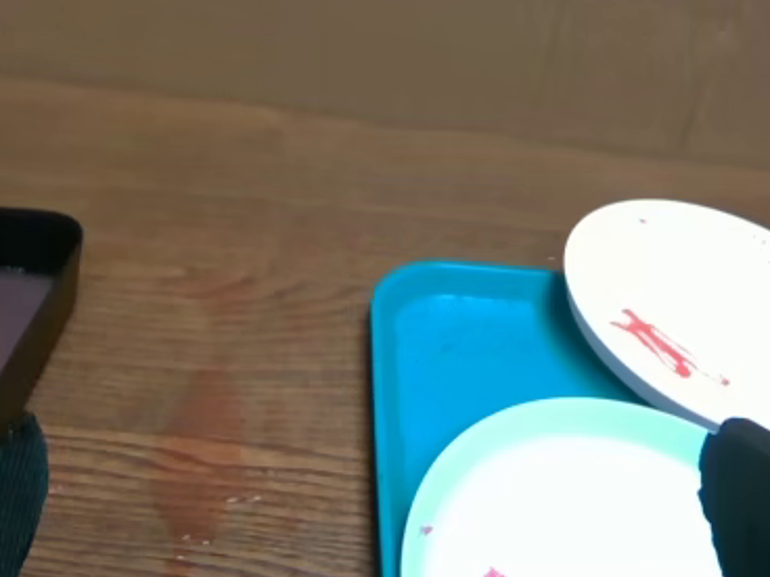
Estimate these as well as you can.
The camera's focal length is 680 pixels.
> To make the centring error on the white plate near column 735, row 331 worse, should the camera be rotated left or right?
left
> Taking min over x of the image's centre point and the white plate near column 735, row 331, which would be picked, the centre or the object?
the centre
